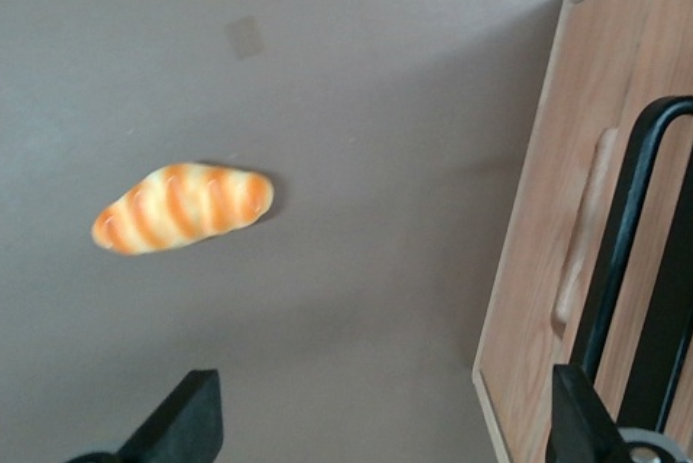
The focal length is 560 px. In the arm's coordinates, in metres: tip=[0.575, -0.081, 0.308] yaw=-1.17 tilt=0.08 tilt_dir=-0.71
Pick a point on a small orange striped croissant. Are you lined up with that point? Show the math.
Small orange striped croissant: at (186, 203)
Spot straight below the gripper: (381, 186)
Gap right in the image ≈ -0.144 m
Gap up in the image ≈ -0.004 m
Image right, in the arm's axes = (cos(yaw), sin(yaw)) = (cos(-1.17), sin(-1.17)) = (0.390, -0.921)
Image up, in the arm's axes = (-sin(yaw), cos(yaw)) = (0.921, 0.390)
Move = gap right × image right + gap up × image up = -0.144 × (0.390, -0.921) + (-0.004) × (0.921, 0.390) = (-0.060, 0.131) m
Goal = tip + move = (0.575, -0.081) + (-0.060, 0.131) = (0.515, 0.050) m
Length of the move = √((-0.060)² + 0.131²) = 0.144 m
Lined up (within 0.02 m)? 0.144 ≥ 0.02, so no
